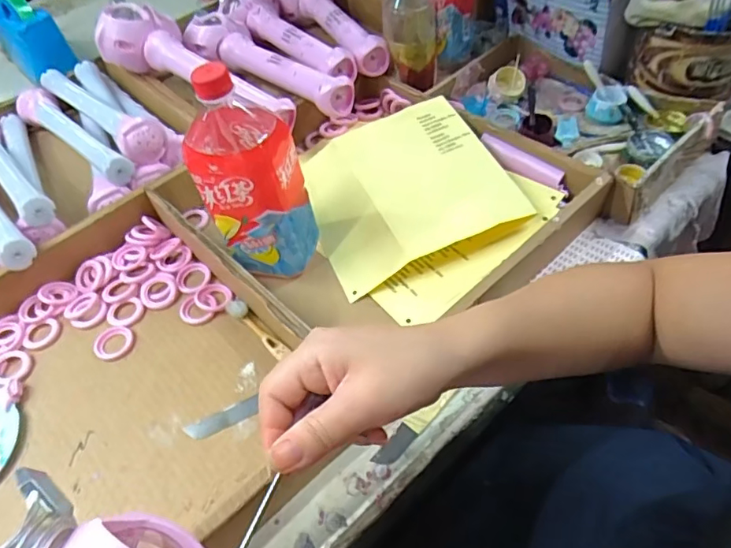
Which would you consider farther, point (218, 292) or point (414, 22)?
point (414, 22)

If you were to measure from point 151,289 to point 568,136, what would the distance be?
512 mm

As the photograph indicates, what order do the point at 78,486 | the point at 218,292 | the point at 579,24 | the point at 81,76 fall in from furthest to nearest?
the point at 81,76 > the point at 579,24 > the point at 218,292 > the point at 78,486

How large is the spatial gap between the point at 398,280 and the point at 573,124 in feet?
1.086

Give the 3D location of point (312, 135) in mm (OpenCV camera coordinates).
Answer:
(-71, -184, 713)

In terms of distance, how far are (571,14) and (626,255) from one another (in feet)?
1.057

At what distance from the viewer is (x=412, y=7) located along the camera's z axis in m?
0.657

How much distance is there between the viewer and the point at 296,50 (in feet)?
2.421

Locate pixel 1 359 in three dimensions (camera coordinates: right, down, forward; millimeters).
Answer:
(-360, 84, 526)

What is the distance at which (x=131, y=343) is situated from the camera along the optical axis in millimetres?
526

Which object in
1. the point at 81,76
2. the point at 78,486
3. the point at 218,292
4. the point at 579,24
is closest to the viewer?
the point at 78,486

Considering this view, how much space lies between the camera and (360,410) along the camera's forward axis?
264 millimetres

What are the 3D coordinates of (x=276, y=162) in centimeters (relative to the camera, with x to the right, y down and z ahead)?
(-7.8, -9.8, 47.0)

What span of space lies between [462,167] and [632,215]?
183mm

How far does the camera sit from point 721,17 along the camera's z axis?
0.577 meters

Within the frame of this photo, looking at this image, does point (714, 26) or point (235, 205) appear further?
point (714, 26)

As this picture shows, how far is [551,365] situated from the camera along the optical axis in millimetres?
352

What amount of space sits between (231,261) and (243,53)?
1.233ft

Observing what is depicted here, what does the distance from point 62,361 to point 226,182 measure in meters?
0.248

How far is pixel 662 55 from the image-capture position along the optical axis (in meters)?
0.627

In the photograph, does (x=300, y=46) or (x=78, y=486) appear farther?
(x=300, y=46)

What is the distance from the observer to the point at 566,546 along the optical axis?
0.451 metres

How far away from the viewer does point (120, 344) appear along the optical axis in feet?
1.725
